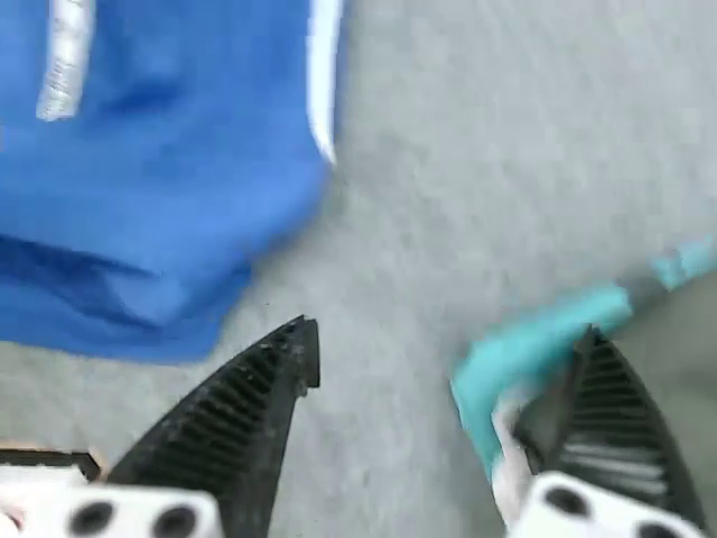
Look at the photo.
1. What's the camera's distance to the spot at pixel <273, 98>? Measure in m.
0.214 m.
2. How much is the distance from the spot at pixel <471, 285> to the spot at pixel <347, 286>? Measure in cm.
6.1 cm.
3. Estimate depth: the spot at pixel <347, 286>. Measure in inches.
9.6 in.
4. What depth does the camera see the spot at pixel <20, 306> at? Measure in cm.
22.1 cm.
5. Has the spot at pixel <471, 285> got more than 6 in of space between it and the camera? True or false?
True.
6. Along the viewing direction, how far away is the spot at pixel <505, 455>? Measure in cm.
23.6 cm.
